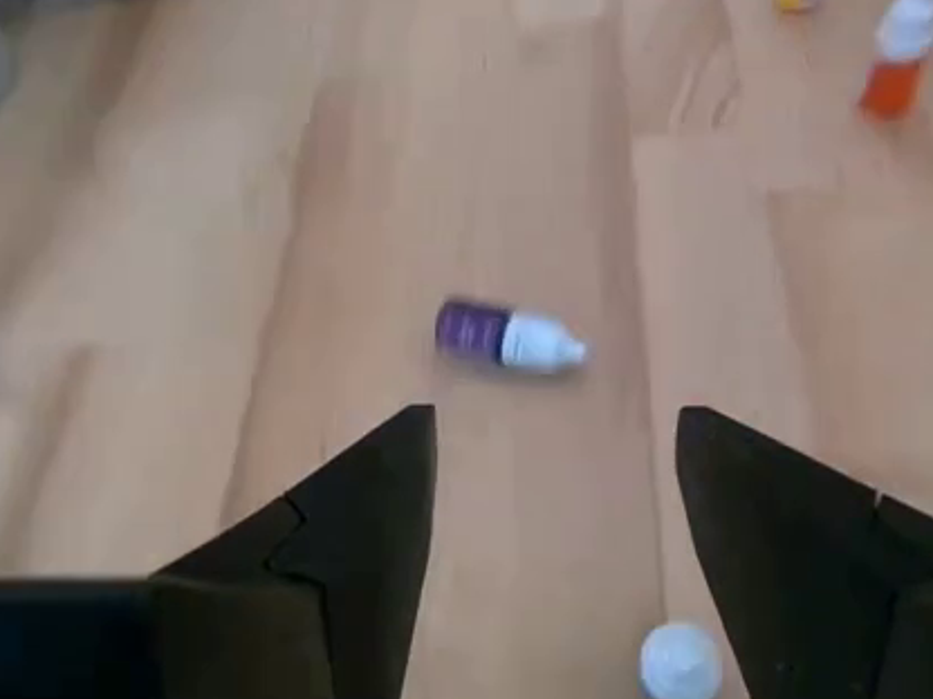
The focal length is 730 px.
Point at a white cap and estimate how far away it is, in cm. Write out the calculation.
Location: (680, 666)
Edge pixels: (642, 667), (721, 667)
Size in pixels = 721 - 642 = 79 px
Real size ≈ 1.7 cm
Depth = focal length · real size / size in pixels = 730 · 1.7 / 79 = 15.7 cm
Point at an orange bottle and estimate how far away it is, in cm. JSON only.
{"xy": [909, 28], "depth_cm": 24.6}
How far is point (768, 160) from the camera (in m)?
0.281
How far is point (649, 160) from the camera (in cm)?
29.1
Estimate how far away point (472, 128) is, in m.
0.317
